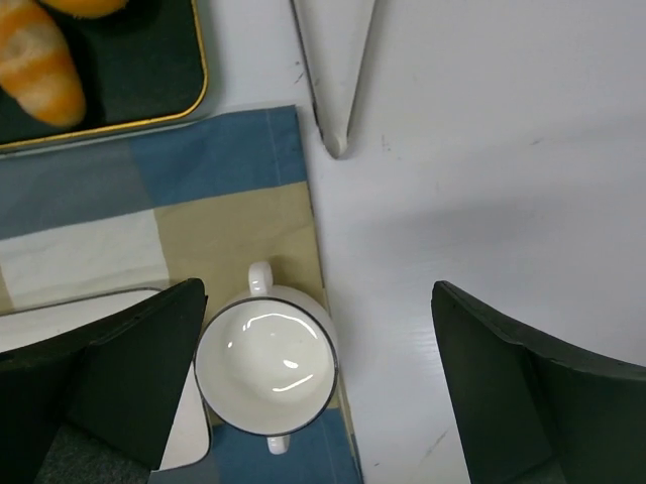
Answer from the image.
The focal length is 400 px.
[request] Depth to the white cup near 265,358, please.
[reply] 32.8 cm
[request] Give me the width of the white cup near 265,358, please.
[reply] 10.4 cm
